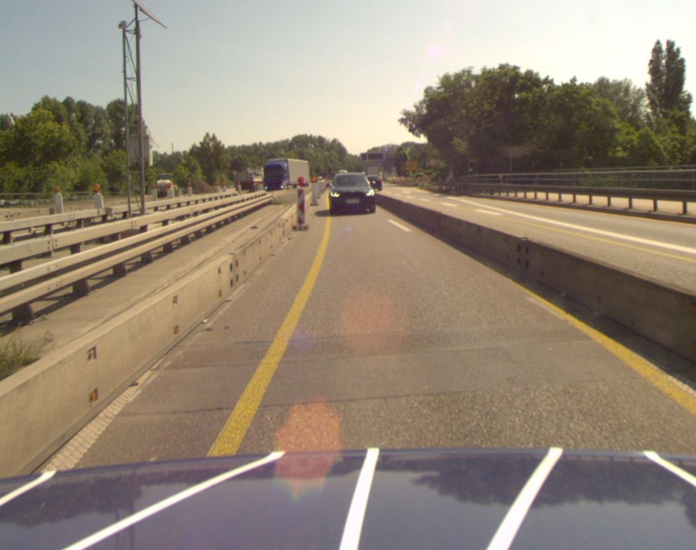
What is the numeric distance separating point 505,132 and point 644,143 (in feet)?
30.8

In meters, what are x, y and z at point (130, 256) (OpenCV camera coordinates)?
(-3.24, -0.32, 8.38)

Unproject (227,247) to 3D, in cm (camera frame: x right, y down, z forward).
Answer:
(-277, -69, 1290)

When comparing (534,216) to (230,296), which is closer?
(230,296)

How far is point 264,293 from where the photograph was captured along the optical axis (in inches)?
313

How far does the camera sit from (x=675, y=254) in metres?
8.92

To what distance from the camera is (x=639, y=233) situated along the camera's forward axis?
11.8 meters

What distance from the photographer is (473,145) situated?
5008cm

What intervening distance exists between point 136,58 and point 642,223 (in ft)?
44.2

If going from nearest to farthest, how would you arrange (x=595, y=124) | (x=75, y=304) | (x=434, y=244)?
(x=75, y=304), (x=434, y=244), (x=595, y=124)

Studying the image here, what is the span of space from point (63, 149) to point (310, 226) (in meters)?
41.1

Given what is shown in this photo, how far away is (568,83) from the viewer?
34.1 meters

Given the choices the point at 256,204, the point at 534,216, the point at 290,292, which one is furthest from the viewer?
the point at 256,204

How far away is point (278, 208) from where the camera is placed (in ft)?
88.8

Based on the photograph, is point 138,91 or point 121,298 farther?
point 138,91

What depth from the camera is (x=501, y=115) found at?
3901cm

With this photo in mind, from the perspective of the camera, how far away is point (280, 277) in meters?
9.12

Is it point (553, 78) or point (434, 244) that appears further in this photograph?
point (553, 78)

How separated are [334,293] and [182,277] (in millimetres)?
2845

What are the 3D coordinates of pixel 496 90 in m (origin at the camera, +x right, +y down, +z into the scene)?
(12.07, -14.75, 41.07)

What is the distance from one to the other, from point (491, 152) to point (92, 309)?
144 feet

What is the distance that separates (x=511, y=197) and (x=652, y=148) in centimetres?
1413

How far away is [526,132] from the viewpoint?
36.3 meters
